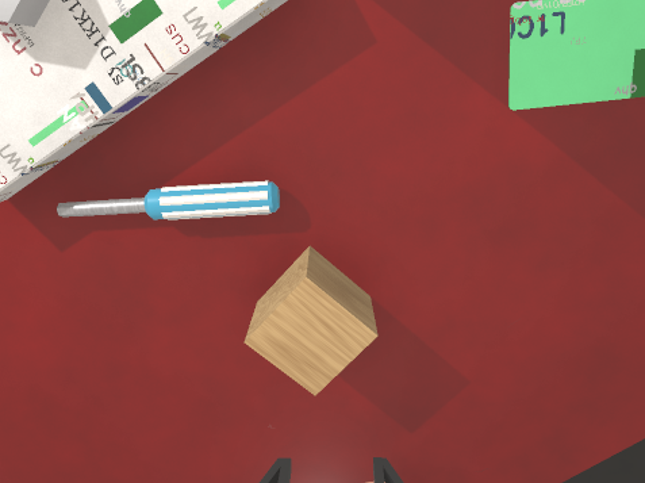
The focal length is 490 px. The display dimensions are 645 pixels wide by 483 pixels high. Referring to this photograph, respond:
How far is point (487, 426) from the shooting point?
338 mm

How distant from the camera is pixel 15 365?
1.073 ft

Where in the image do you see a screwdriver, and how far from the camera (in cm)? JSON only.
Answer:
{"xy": [187, 202], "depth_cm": 27.2}

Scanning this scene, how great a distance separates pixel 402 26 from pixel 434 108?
0.152 ft

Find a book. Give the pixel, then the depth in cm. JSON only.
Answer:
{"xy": [79, 49], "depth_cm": 23.6}

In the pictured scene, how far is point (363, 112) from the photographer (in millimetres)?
274

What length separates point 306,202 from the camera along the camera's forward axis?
0.952ft

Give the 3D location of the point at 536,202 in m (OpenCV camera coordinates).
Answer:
(0.127, -0.023, 0.289)

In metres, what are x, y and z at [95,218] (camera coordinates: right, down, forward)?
(-0.136, -0.014, 0.295)

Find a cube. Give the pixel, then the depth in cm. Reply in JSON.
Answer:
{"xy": [313, 322], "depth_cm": 25.8}

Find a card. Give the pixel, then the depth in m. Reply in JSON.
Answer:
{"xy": [591, 48], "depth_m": 0.261}

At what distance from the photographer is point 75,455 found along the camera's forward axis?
350 mm

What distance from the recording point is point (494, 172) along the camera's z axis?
0.930ft

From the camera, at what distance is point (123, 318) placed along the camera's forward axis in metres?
0.315

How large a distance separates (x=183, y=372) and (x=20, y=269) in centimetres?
11.9

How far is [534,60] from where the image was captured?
0.264 m
